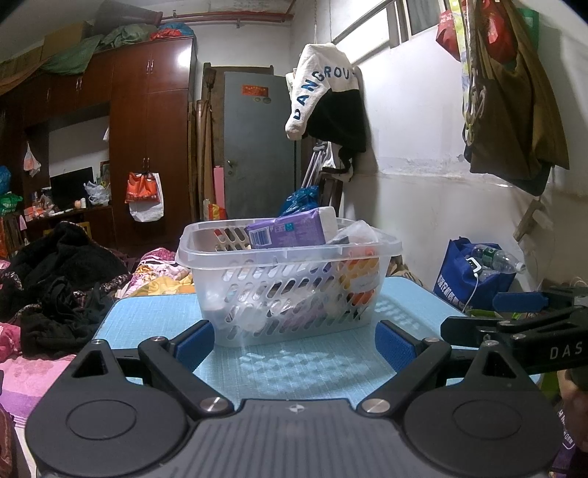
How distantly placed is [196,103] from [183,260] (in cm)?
277.0

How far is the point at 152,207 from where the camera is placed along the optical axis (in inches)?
84.33

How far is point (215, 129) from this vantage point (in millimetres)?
2515

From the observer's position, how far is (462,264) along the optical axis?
69.5 cm

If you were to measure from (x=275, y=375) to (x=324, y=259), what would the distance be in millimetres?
138

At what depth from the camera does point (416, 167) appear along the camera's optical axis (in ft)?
3.41

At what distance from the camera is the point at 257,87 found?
2348 mm

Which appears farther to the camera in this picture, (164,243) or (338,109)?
(164,243)

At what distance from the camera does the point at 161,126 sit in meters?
1.98

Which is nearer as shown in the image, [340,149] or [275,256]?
[275,256]

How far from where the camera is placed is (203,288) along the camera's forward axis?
283 millimetres

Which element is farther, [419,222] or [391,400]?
[419,222]

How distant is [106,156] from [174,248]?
1375 mm

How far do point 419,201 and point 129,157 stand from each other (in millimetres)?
2304

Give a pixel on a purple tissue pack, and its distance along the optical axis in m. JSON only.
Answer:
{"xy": [287, 232], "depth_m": 0.361}

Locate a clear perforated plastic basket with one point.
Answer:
(290, 279)

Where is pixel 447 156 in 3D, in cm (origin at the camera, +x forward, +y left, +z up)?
(85.2, -58.2, 39.3)

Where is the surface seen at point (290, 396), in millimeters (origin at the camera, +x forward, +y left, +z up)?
(248, 2, -135)

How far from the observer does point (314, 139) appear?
238.4 cm
